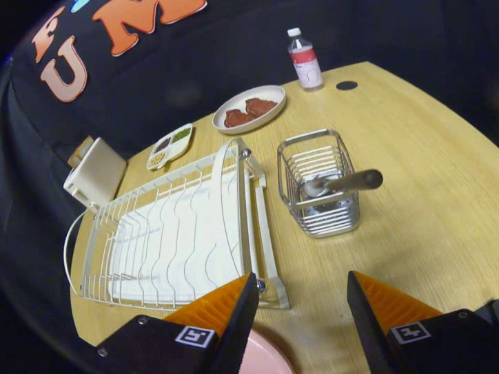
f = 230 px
Q: Tell me how far into the scene the spot at x=273, y=97 sits, measured from the camera. Tell me briefly.
A: Roughly 51 cm.
Q: Tell me how far into the scene the pale wood-grain table at x=458, y=218 sits, measured from the camera. Tell me briefly.
A: Roughly 16 cm.
Q: Tell me how far into the scene the spot at x=141, y=268 sits, measured from the camera. Tell me briefly.
A: Roughly 34 cm.
Q: Tell me how far into the scene the spot at x=390, y=161 sits, measured from the camera. Tell me briefly.
A: Roughly 25 cm.
Q: Tell me how far into the scene the spot at x=412, y=124 sits, measured from the camera. Tell me briefly.
A: Roughly 28 cm.
Q: Tell me how far into the scene the spot at x=490, y=147 sits, measured from the camera. Tell me briefly.
A: Roughly 18 cm.
Q: Say how far the pale wood-grain table at x=458, y=218 is from the spot at x=369, y=234. Tell me briefly.
A: 11 cm
Q: How much farther from the viewer is the spot at x=449, y=78 than the spot at x=369, y=234? Answer in a sentence.
A: I'd say 26 cm.
